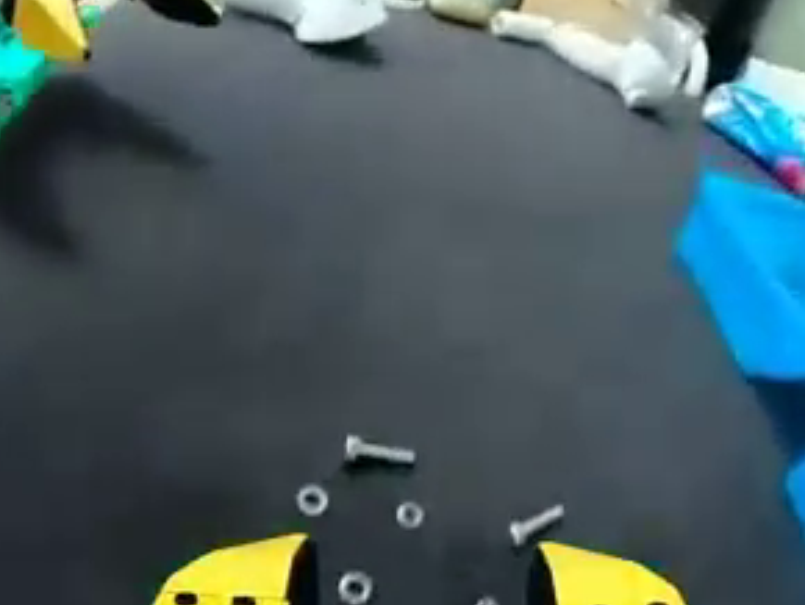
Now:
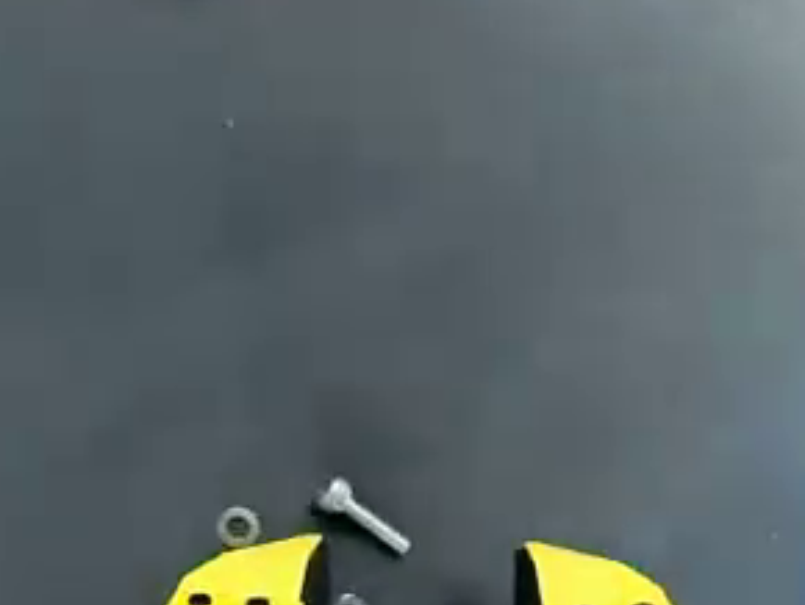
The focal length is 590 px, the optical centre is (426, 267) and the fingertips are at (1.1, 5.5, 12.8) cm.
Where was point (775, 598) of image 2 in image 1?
[695, 403]
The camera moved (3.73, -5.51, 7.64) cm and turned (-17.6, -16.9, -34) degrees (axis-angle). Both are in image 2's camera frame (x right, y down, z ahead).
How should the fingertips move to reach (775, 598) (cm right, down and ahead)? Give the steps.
In image 1: (695, 403)
Lens distortion: too large to triangulate
Depth by eye ≈ 16.3 cm
Right of the camera ≈ 12.8 cm
Down from the camera ≈ 12.1 cm
From the fingertips = (right, down, depth) - fingertips = (12.8, 12.1, 16.3) - (1.1, 5.5, 12.8) = (11.7, 6.6, 3.5) cm
Between the fingers? no
